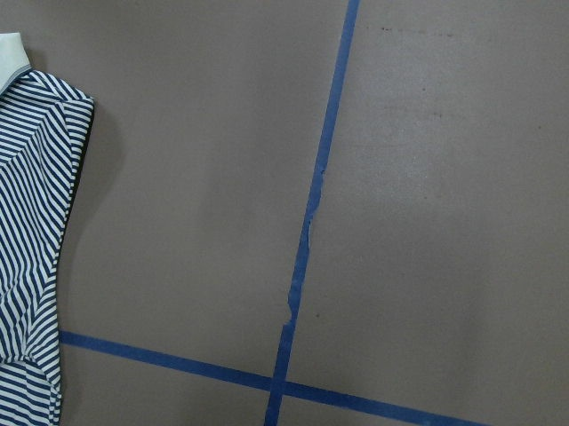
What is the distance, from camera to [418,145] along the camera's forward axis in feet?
1.15

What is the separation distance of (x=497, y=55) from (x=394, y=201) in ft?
0.54

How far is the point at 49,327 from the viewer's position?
0.34 m

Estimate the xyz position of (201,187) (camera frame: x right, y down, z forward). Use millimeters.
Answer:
(-74, -21, 360)

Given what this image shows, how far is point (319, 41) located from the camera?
1.259 feet

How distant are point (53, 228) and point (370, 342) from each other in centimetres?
28.3

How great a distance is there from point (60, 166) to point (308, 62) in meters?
0.24

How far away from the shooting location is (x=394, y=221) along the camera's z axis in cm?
33.6

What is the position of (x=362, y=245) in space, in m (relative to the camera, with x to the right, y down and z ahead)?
(0.062, 0.027, 0.334)

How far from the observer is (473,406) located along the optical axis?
298mm

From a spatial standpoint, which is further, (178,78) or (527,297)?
(178,78)

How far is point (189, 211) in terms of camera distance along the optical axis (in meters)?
0.36

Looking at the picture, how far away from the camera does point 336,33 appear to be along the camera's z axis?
384 millimetres

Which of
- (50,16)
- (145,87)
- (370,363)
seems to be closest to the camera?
(370,363)

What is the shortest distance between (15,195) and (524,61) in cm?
47.0

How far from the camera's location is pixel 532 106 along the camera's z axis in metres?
0.35

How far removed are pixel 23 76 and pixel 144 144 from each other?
14.2 cm

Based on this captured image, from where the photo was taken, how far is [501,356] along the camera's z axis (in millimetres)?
304

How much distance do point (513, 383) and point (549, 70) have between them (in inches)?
10.31

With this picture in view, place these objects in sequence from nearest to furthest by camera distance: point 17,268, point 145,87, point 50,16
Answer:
point 17,268 < point 145,87 < point 50,16

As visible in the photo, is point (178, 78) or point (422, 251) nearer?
point (422, 251)

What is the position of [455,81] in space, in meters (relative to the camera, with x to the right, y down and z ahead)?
(0.149, -0.115, 0.360)

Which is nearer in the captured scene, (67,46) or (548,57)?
(548,57)
